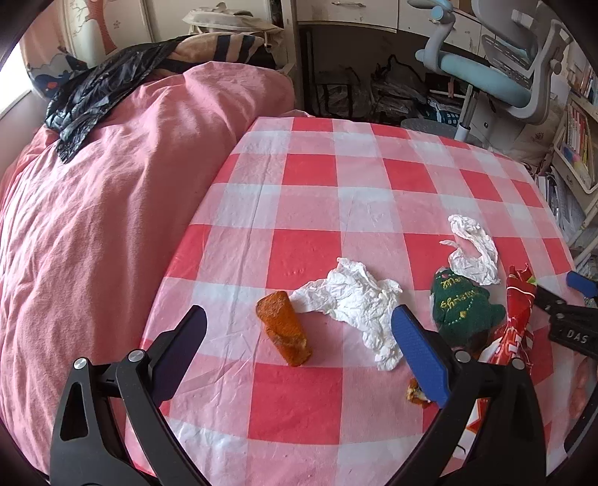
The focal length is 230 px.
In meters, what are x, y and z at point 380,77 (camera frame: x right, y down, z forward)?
(0.480, -0.958, 1.022)

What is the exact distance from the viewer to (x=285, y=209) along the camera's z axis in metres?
0.20

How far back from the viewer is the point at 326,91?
3.342 ft

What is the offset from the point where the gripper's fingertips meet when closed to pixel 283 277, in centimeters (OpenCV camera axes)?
(-1.0, -1.0, 3.7)

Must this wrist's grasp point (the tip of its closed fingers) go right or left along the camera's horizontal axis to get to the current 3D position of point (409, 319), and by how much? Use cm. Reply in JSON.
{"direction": "right", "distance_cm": 5.2}

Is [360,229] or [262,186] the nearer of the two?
[360,229]

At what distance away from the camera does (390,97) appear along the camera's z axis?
1.01 metres

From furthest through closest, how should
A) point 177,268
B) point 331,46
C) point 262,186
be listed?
point 331,46 → point 262,186 → point 177,268

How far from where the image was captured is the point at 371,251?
17.7cm

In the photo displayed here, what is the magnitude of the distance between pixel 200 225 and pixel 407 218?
7.43 inches

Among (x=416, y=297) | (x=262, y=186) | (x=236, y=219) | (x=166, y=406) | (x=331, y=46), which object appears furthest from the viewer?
(x=331, y=46)

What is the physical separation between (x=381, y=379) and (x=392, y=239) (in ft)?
0.37

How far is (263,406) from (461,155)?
0.37m

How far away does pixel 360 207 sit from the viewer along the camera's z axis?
203 mm

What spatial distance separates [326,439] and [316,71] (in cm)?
160.0

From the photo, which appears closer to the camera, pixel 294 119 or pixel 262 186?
pixel 262 186

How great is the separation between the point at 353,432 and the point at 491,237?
0.22m

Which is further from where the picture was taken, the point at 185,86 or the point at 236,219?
the point at 185,86

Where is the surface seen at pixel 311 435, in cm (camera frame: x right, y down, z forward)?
(0.8, 11.6, 10.3)

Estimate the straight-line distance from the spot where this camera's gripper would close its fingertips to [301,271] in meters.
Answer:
0.04

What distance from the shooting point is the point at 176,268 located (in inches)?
6.78

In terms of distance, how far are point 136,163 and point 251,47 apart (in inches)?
18.15

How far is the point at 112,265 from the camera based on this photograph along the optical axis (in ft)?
0.48

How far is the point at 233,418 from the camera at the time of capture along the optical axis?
4.30 inches

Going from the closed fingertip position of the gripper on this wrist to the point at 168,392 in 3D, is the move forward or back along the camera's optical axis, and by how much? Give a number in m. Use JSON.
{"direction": "back", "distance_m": 0.067}

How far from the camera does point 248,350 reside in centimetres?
13.7

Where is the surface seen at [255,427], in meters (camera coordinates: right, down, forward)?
(-0.026, 0.113, 0.106)
